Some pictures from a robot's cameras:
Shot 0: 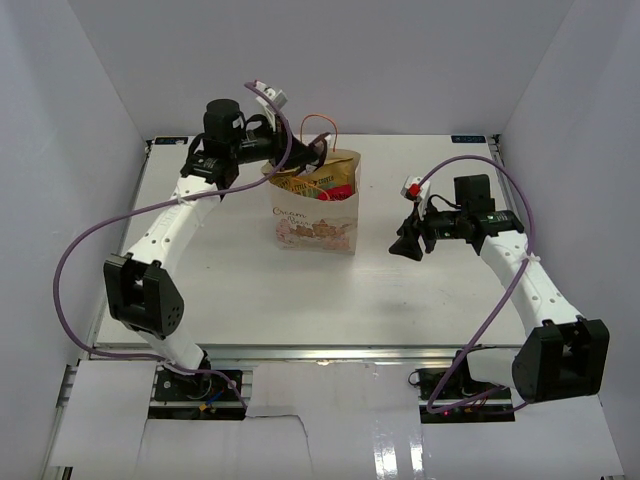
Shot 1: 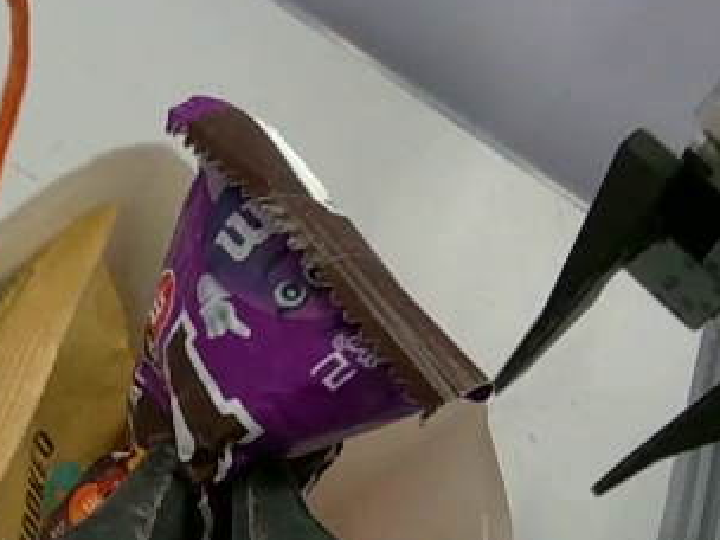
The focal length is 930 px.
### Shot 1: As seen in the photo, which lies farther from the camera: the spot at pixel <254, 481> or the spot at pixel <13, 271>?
spot at pixel <13, 271>

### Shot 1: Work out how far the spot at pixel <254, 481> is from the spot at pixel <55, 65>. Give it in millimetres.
552

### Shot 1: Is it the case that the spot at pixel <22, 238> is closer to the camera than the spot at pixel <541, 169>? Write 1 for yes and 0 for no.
1

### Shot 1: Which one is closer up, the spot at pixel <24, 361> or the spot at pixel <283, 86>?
spot at pixel <24, 361>

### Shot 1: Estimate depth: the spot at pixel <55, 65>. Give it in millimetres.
611

